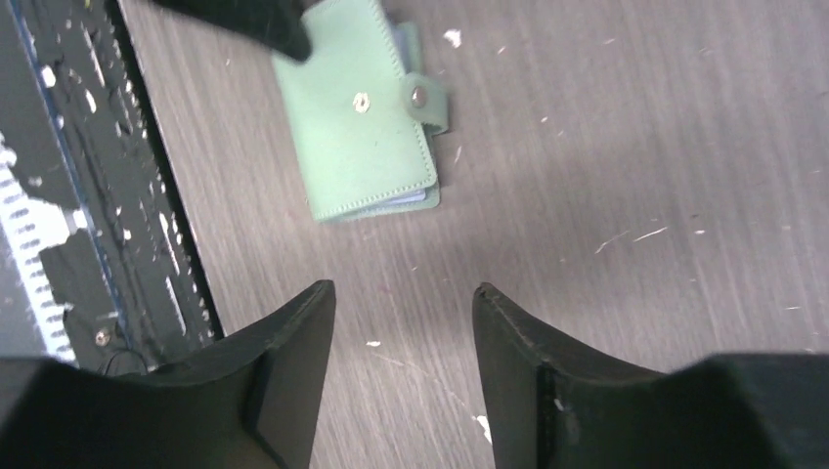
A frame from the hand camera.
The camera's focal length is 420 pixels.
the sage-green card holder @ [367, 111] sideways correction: Left 2 centimetres.
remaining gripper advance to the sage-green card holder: 11 centimetres.
